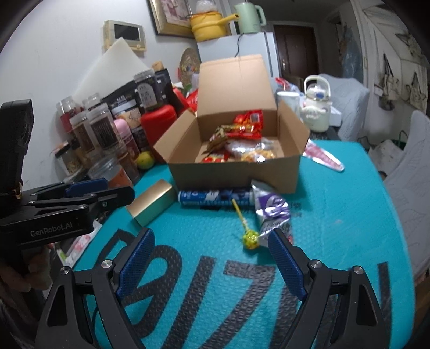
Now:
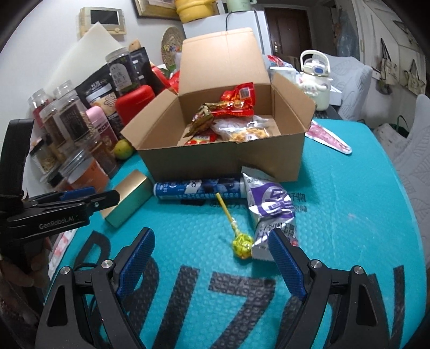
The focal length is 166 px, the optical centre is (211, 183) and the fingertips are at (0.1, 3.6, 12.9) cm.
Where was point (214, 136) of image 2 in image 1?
[227, 154]
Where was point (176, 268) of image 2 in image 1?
[197, 258]
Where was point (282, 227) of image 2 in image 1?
[280, 225]
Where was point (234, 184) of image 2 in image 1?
[245, 194]
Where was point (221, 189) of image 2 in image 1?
[234, 198]
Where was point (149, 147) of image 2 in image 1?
[176, 162]
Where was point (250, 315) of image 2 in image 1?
[256, 294]
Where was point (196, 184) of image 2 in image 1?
[214, 193]
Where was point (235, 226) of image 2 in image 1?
[245, 224]
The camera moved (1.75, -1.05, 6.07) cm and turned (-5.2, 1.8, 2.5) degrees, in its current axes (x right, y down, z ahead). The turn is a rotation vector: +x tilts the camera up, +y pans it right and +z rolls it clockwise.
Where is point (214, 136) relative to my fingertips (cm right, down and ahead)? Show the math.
Same point in image 1: (227, 154)
Lens distortion: small
Corrected for the turn = (227, 154) rotated by (5.2, -1.8, -2.5) degrees = (220, 138)
Parallax in x = 220 − 214 = 6 px, too small to triangulate
Estimated depth ≈ 34.0 cm
Right of the camera ≈ 0.6 cm
Down from the camera ≈ -9.9 cm
From the fingertips = (right, down, depth) − fingertips = (0.6, -9.9, 34.0) − (0.1, 3.6, 12.9) = (0.5, -13.5, 21.1) cm
Would the fingertips close on that exact spot? no
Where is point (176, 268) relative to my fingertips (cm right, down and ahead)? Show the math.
Same point in image 1: (197, 258)
Lens distortion: too large to triangulate
Estimated depth ≈ 17.6 cm
Right of the camera ≈ -4.1 cm
Down from the camera ≈ 10.2 cm
From the fingertips = (right, down, depth) − fingertips = (-4.1, 10.2, 17.6) − (0.1, 3.6, 12.9) = (-4.2, 6.6, 4.7) cm
Would the fingertips close on that exact spot? no
